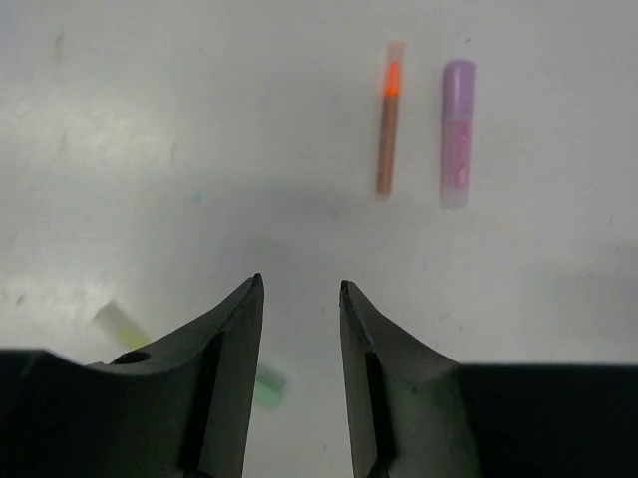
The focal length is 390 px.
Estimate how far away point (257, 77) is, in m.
0.270
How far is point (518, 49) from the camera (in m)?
0.338
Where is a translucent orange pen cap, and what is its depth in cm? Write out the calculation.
Position in the image: (395, 49)
Opposite edges: (391, 96), (396, 42)
Span in the image = sqrt((396 - 391)^2 + (96 - 42)^2) = 54 px
Real span: about 4.3 cm
Distance from the camera = focal length * real span / span in the image = 390 * 4.3 / 54 = 31.1 cm
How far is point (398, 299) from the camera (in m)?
0.339
